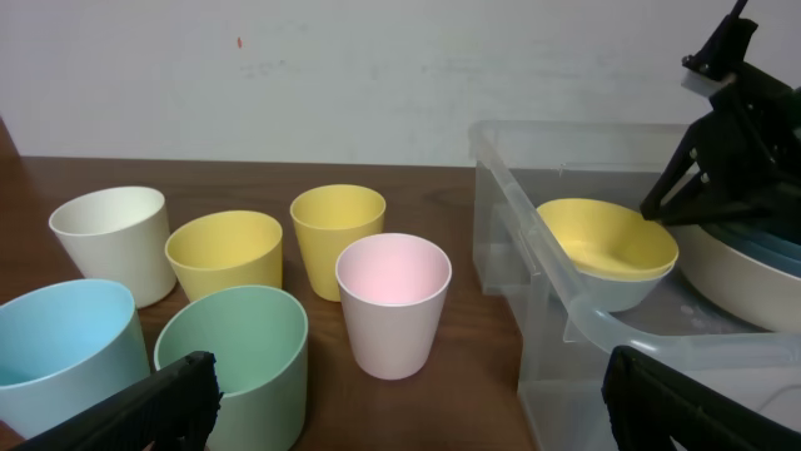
Q1. what's the side-to-side gap from the fingers to the yellow bowl seen at (x=618, y=246)
A1. right 20.1 cm

Q2. For the pink cup seen at (x=393, y=264), what's the left/right correction for the gripper?
A2. left 0.7 cm

Q3. What's the forward offset of the yellow bowl seen at (x=618, y=246) from the fingertips along the tool axis?
A3. 26.0 cm

Q4. Distance, please: fingertips to the mint cup seen at (x=245, y=325).
A4. 18.7 cm

